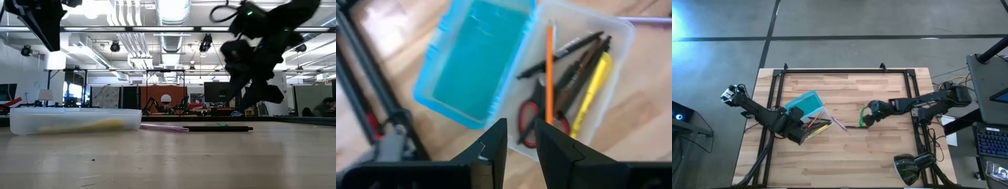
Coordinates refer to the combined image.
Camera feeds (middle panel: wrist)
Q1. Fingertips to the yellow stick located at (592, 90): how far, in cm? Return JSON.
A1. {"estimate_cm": 18.5}

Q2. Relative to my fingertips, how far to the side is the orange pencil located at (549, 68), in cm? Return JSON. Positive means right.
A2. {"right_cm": 5.6}

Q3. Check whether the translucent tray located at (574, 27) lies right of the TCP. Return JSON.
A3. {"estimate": true}

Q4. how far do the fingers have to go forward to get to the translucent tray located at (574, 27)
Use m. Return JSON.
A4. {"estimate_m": 0.190}

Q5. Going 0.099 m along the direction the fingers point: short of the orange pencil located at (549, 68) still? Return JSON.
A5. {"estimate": true}

